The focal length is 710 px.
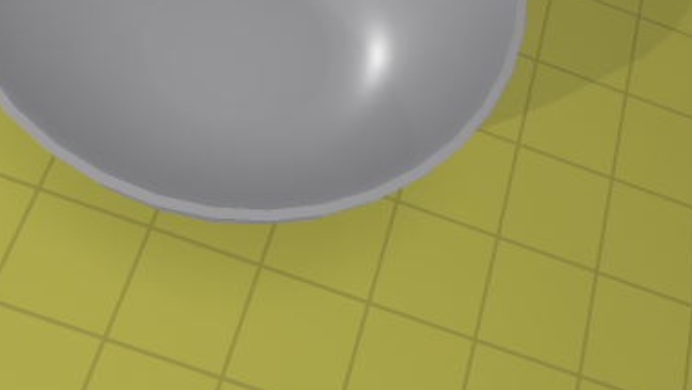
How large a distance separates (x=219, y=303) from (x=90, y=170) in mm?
79

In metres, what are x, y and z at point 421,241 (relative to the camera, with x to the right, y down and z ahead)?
(0.028, 0.017, 0.268)

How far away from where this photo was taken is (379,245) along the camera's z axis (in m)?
0.264

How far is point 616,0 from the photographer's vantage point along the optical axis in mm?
325

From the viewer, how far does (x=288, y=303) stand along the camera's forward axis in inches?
9.81

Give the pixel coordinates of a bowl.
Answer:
[237,28]

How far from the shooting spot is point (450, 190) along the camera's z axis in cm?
27.7

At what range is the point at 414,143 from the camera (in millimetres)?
237

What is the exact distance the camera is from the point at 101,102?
9.59 inches

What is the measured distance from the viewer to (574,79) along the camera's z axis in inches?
12.06

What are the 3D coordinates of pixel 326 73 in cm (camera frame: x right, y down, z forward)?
(-0.8, -4.7, 27.7)

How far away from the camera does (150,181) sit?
0.221 m
